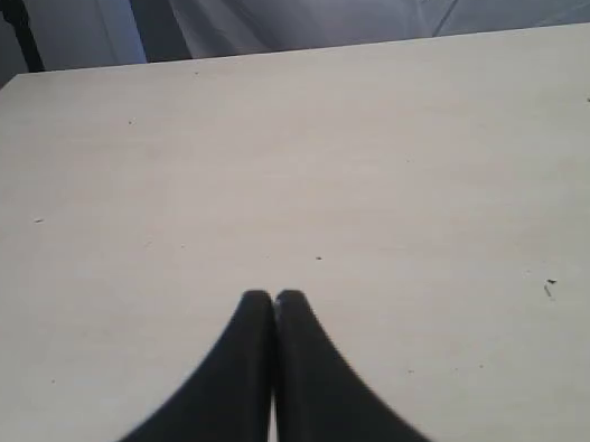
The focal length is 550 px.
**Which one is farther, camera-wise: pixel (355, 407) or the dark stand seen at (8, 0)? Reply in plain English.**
I think the dark stand seen at (8, 0).

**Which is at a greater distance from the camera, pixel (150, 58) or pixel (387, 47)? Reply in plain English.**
Pixel (150, 58) sits farther back.

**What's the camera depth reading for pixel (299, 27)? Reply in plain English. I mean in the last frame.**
About 85.1 cm from the camera.

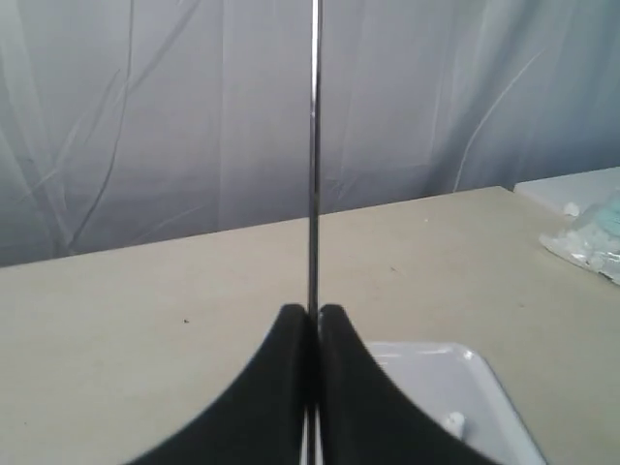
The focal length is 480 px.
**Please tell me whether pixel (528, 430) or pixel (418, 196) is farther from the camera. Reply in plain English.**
Pixel (418, 196) is deeper.

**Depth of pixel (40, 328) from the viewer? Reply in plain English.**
The camera is 53.0 cm from pixel (40, 328).

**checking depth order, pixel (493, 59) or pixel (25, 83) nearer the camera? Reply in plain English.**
Going with pixel (25, 83).

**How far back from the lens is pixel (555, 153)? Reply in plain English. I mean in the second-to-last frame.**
That's 44.4 cm.

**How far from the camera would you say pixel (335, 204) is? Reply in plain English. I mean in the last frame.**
Estimated at 100.2 cm.

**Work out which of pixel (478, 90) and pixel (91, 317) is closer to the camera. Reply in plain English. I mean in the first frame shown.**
Pixel (91, 317) is in front.

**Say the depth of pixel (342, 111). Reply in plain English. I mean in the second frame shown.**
Close to 88.8 cm.

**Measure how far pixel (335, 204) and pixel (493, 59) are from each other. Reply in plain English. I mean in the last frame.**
The distance is about 43.4 cm.

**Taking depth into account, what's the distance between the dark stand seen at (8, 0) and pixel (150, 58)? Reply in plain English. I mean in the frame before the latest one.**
They're about 32.7 cm apart.

